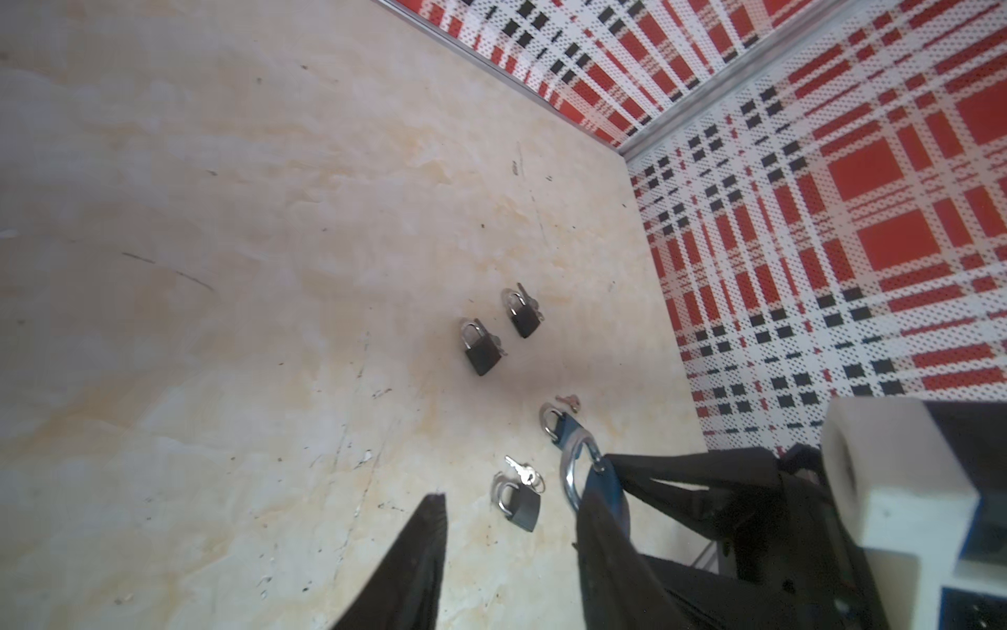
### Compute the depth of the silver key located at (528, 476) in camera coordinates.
Estimated at 362 millimeters.

